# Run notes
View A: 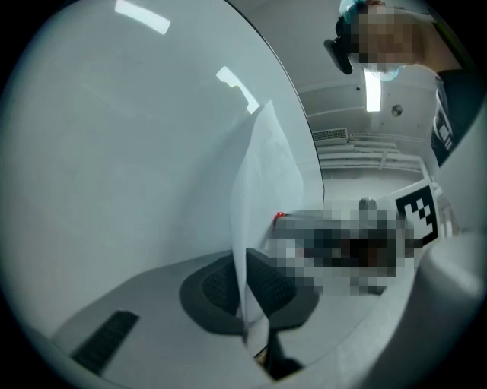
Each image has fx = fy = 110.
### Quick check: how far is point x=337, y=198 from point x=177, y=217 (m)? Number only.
2.435

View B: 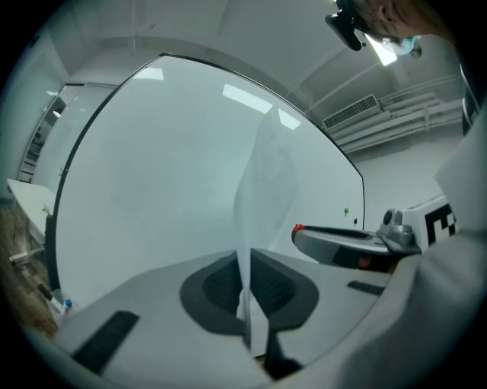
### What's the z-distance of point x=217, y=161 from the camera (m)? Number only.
0.205

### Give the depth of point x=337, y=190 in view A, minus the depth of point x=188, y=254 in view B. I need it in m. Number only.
1.673

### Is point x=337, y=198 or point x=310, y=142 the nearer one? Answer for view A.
point x=310, y=142

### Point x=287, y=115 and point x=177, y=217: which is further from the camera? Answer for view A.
point x=287, y=115

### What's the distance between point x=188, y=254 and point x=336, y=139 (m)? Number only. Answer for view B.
2.334

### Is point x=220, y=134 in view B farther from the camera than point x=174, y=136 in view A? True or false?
true

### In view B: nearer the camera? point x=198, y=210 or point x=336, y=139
point x=198, y=210

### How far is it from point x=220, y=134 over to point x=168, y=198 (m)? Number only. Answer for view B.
0.156

